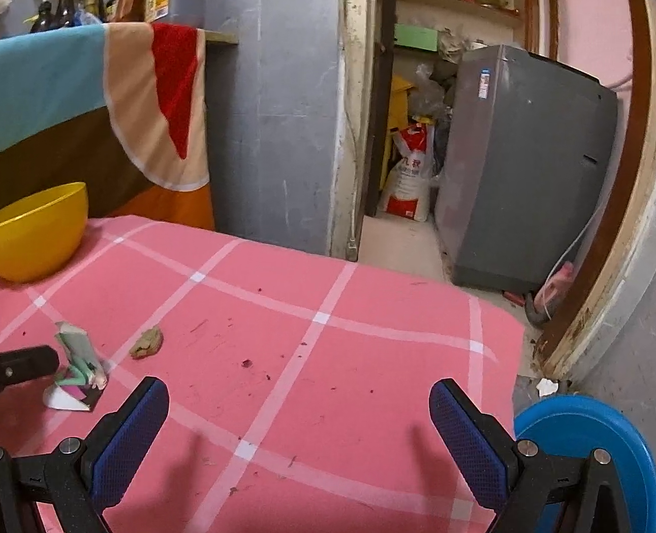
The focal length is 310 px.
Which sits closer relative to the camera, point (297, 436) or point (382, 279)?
point (297, 436)

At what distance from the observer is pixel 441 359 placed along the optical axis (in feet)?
0.562

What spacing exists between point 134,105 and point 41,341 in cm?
32.6

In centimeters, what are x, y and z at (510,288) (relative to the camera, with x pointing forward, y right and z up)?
(103.5, 69.5, -6.9)

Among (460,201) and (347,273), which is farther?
(460,201)

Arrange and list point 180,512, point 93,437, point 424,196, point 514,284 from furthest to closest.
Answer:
point 424,196 → point 514,284 → point 180,512 → point 93,437

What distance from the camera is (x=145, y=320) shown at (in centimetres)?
19.0

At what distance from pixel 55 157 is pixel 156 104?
167mm

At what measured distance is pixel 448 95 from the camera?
3.877 ft

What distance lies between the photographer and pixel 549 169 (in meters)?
0.774

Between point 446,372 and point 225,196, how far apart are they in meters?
0.640

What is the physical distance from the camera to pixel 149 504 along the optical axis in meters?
0.091

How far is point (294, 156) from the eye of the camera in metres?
0.603

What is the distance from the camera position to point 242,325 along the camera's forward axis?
0.198 metres

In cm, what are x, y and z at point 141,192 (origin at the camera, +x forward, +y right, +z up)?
(39.5, -27.3, 11.5)

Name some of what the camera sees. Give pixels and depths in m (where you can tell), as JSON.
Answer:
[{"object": "pink checked desk", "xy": [349, 356], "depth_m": 0.182}, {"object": "blue plastic basin", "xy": [632, 438]}, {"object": "round yellow plastic bowl", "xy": [32, 240], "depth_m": 0.171}, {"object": "small brown scrap", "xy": [147, 342], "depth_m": 0.168}, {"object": "crumpled green-white paper wrapper", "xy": [77, 367], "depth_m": 0.138}]

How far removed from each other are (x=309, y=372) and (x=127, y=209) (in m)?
0.379

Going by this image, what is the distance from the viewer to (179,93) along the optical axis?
1.247ft
